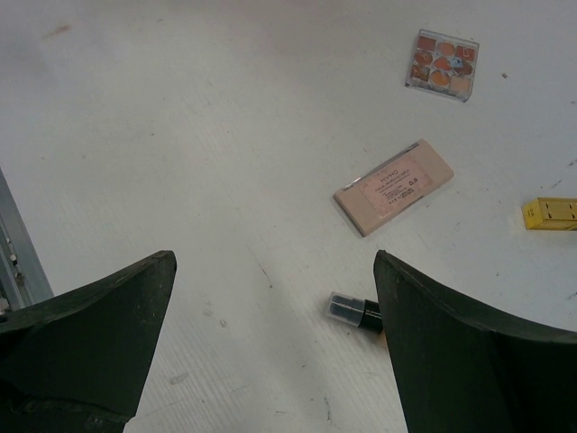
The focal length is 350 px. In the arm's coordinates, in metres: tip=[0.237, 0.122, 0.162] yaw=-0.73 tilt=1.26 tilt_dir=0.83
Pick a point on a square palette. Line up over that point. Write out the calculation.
Square palette: pixel (444, 62)
Going straight down, the gripper lands at: (272, 308)
Gap right in the image: about 0.172 m
Gap up in the image: about 0.252 m
Image right, in the arm's axes = (cos(yaw), sin(yaw)) = (cos(-0.73), sin(-0.73)) = (0.745, -0.667)
Image up, in the arm's axes = (-sin(yaw), cos(yaw)) = (0.667, 0.745)
Move = gap right * image right + gap up * image up = 0.172 * (0.745, -0.667) + 0.252 * (0.667, 0.745) = (0.296, 0.073) m
New position = tip + move = (0.237, 0.122) + (0.296, 0.073) = (0.533, 0.195) m
Length of the move = sqrt(0.296^2 + 0.073^2) = 0.305 m
Lined up before moving (within 0.02 m)? 0.305 >= 0.02, so no
